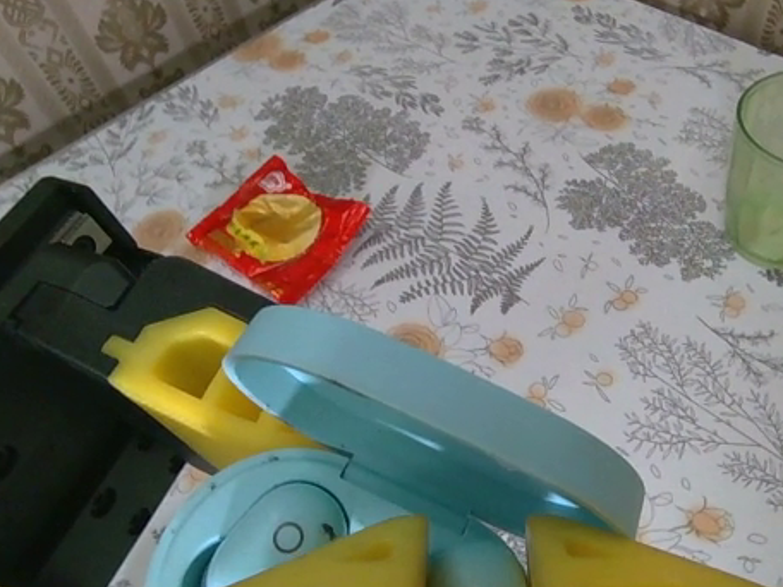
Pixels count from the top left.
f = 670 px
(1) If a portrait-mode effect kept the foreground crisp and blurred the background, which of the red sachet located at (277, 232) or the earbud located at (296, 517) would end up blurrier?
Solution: The red sachet.
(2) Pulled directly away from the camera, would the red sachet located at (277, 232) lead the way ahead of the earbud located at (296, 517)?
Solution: Yes.
